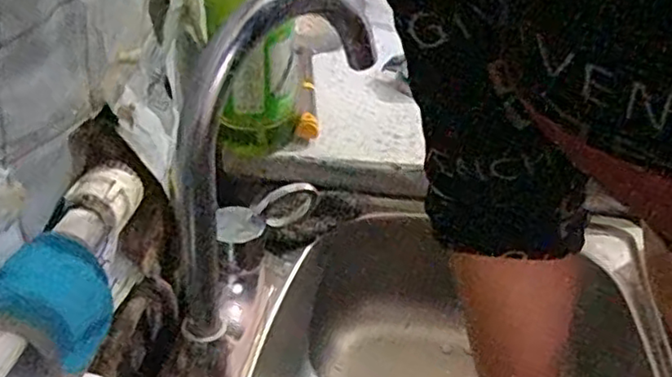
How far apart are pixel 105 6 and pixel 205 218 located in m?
0.139

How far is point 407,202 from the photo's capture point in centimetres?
70.4

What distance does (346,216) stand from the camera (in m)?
0.687

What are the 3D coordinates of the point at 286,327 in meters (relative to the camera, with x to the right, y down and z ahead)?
(-0.051, 0.146, 0.659)

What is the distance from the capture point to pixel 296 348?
26.10 inches

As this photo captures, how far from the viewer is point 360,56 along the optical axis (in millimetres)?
488

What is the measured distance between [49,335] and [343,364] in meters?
0.426

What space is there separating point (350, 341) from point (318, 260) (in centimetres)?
10.6

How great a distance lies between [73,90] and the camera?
389 mm

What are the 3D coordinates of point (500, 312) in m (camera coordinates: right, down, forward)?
(0.110, 0.085, 0.438)

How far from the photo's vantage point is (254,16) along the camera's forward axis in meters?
0.381

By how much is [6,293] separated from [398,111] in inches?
23.03

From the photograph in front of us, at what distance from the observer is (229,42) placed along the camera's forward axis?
377 millimetres

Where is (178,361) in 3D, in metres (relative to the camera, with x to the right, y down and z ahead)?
(-0.121, 0.134, 0.483)

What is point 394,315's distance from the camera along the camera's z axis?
74.5cm

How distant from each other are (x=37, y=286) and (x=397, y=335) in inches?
19.08

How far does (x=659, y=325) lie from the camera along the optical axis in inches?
22.13
